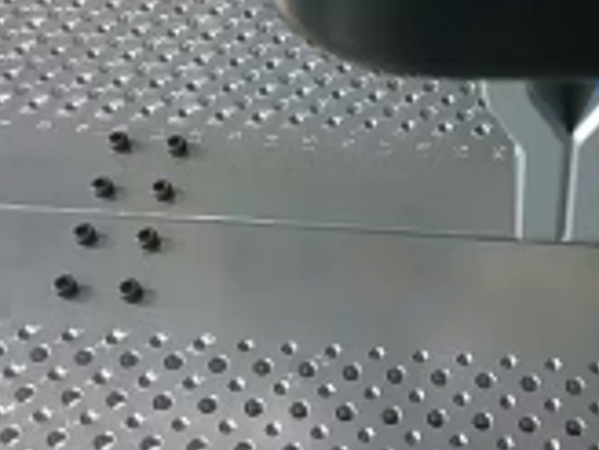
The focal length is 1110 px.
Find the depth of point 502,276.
Approximately 52.0 centimeters.

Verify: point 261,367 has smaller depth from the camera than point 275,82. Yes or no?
Yes.

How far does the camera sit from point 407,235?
Approximately 54.3 centimeters.

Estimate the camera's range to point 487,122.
Approximately 58.0 centimeters.

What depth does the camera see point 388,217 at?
Approximately 54.9 centimeters.

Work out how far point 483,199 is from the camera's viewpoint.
Approximately 55.0 centimeters.

